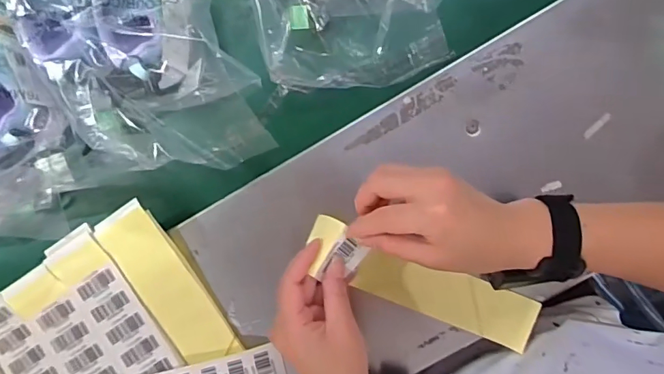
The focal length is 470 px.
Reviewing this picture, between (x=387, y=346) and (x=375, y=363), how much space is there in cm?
2.2

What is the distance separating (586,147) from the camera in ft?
1.485

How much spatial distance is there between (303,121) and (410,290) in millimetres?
200

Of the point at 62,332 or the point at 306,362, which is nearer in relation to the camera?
the point at 306,362

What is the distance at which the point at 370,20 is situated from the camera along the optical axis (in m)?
0.414

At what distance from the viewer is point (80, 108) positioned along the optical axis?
0.413 m

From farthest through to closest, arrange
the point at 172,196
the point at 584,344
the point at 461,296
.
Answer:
1. the point at 172,196
2. the point at 461,296
3. the point at 584,344

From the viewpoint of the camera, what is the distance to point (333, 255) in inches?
15.41

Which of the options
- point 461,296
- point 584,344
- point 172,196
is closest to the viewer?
point 584,344

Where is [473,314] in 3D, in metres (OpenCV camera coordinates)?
(0.135, 0.121, 0.446)

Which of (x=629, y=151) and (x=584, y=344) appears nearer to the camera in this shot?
(x=584, y=344)

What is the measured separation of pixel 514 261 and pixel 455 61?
0.668 ft

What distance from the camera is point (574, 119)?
457mm

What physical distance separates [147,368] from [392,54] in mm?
372

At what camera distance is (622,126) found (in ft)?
1.489

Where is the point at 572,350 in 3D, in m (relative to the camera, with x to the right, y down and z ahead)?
(0.182, 0.124, 0.354)

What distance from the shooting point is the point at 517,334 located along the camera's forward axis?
0.435 meters

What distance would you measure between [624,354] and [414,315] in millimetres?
185

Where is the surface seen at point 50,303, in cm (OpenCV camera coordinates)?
(-27.1, 11.2, 45.1)

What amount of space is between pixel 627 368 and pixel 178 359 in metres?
0.372

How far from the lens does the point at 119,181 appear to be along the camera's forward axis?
0.467m

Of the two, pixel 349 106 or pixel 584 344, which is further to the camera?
pixel 349 106

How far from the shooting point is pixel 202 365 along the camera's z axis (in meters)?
0.442
